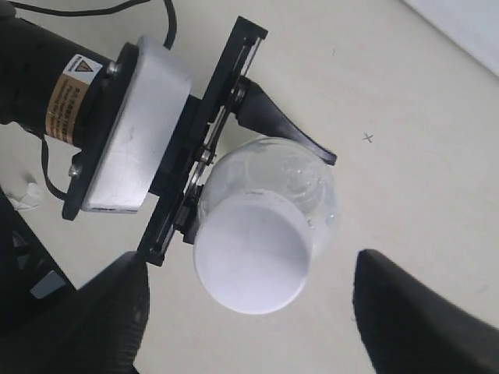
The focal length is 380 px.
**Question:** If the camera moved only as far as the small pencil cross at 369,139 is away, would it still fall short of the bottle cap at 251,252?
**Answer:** no

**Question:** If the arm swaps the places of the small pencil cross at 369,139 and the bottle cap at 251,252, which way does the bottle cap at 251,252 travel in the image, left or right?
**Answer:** right

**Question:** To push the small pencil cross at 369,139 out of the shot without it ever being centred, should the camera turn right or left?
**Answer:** left

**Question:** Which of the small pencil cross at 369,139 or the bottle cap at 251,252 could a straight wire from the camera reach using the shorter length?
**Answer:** the bottle cap

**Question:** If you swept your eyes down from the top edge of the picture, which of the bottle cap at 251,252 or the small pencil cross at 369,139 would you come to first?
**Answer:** the small pencil cross

